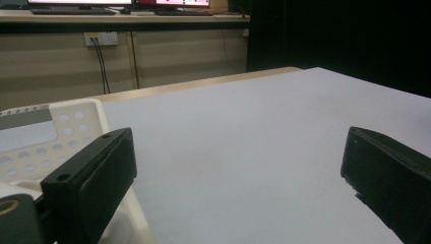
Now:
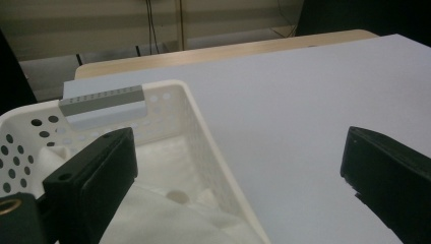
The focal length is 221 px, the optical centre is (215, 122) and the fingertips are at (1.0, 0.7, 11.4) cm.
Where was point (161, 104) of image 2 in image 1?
[73, 124]
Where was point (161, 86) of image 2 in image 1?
[71, 105]
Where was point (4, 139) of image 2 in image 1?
out of view
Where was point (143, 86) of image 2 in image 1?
[50, 105]
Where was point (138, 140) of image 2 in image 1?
[46, 170]
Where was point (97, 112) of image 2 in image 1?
out of view
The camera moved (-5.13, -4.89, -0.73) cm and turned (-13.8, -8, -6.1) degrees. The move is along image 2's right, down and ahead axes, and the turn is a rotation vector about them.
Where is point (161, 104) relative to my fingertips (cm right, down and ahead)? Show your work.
In image 1: (73, 124)
Lens distortion: small
With the camera's turn undone = (73, 124) rotated by (13.8, 8, 6.1) degrees = (113, 59)
Shift in x = 113 - 161 = -48 px
Pixels from centre = 113 - 215 = -102 px
Depth = (focal length · move right - pixels from centre · move ahead) / shift = (221 · (-5.13) - (-102) · (-0.73)) / (-48) = (-1133.73 - 74.46) / (-48) = -1208.19 / (-48) = 25.2 cm
Right of the camera = (x - centre x) · depth / focal length = (161 - 215) · 25.2 / 221 = -6.2 cm
Down from the camera = (y - centre y) · depth / focal length = (104 - 122) · 25.2 / 221 = -2.1 cm
Offset = (right, down, depth) - fingertips = (-6.2, -2.1, 25.2) - (1.0, 0.7, 11.4) = (-7.2, -2.8, 13.8) cm
If I closed now, would that point be between the fingertips? no
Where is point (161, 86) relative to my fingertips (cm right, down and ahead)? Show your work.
In image 1: (71, 105)
Lens distortion: small
With the camera's turn undone = (71, 105) rotated by (13.8, 8, 6.1) degrees = (110, 39)
Shift in x = 110 - 161 = -51 px
Pixels from centre = 110 - 215 = -105 px
Depth = (focal length · move right - pixels from centre · move ahead) / shift = (221 · (-5.13) - (-105) · (-0.73)) / (-51) = (-1133.73 - 76.65) / (-51) = -1210.38 / (-51) = 23.7 cm
Right of the camera = (x - centre x) · depth / focal length = (161 - 215) · 23.7 / 221 = -5.8 cm
Down from the camera = (y - centre y) · depth / focal length = (86 - 122) · 23.7 / 221 = -3.9 cm
Offset = (right, down, depth) - fingertips = (-5.8, -3.9, 23.7) - (1.0, 0.7, 11.4) = (-6.8, -4.6, 12.3) cm
If I closed now, would that point be between the fingertips? no
